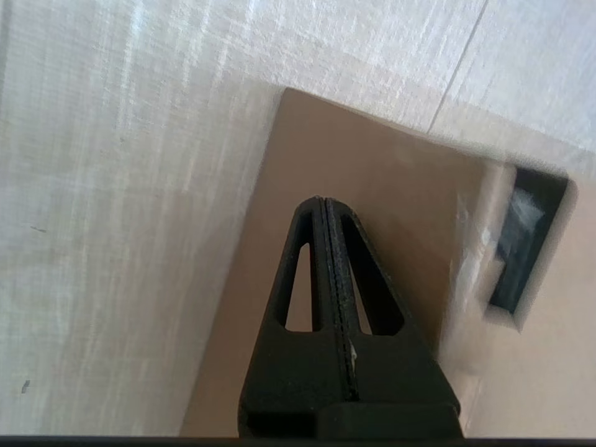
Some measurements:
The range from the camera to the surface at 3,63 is 14 cm.
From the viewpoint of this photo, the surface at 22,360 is 19 cm away.
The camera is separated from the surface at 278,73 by 18 cm.
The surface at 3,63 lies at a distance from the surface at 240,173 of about 10 cm.
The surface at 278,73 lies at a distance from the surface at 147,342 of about 15 cm.
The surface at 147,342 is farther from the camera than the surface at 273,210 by 3 cm.
